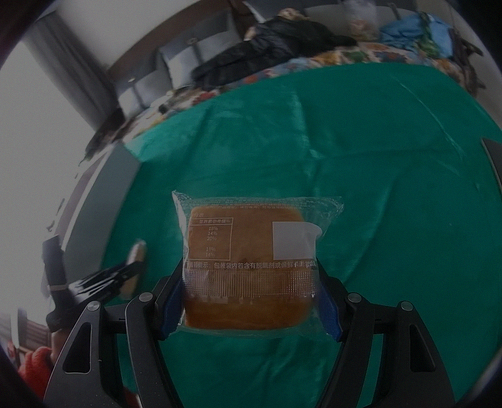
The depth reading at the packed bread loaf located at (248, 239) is 104 millimetres.
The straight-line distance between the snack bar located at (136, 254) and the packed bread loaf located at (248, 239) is 231 millimetres.
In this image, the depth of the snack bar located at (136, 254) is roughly 252 millimetres.
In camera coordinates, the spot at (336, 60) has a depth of 534 millimetres.
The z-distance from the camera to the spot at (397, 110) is 224 millimetres.
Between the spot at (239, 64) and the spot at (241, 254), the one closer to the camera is the spot at (241, 254).
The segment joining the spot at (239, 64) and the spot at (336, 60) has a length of 441 millimetres.
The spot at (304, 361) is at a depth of 127 millimetres.
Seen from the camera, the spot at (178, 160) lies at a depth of 379 millimetres.
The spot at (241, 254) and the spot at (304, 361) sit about 129 millimetres from each other.
